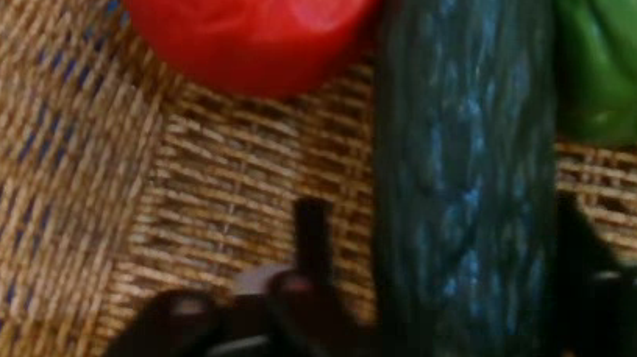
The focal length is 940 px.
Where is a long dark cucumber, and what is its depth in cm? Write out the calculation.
Location: (464, 237)
Endpoints: (380, 54), (552, 52)
Size in the image = √((552 − 380)² + (54 − 52)²) = 172 px
True size ≈ 3.2 cm
Distance from the camera = focal length × true size ÷ size in the image = 940 × 3.2 ÷ 172 = 17.5 cm
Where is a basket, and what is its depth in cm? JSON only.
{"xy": [27, 180], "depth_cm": 23.8}
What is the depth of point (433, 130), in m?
0.17
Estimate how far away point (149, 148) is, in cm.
25.3
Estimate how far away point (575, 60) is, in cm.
19.2
